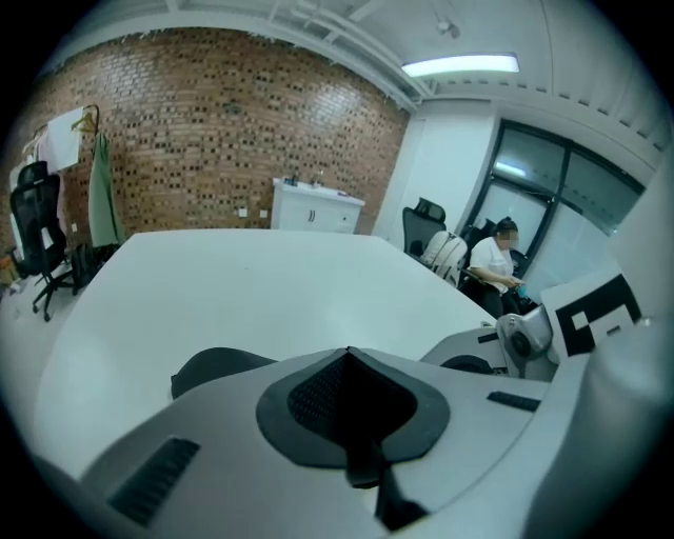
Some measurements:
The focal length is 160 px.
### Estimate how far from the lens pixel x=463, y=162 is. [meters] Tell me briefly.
The z-distance from the camera to pixel x=463, y=162 is 1.41 metres.

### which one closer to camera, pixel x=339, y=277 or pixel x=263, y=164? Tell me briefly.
Depth-wise, of pixel x=339, y=277 and pixel x=263, y=164, the nearer is pixel x=339, y=277.

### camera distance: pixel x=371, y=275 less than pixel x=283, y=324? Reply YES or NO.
NO

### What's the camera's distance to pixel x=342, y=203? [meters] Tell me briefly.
The estimated depth of pixel x=342, y=203 from the camera is 1.67 metres.

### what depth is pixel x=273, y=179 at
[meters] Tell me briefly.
The camera is separated from pixel x=273, y=179 by 1.55 metres.

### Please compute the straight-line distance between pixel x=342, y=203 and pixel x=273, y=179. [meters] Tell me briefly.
Pixel x=342, y=203 and pixel x=273, y=179 sit about 0.83 metres from each other.

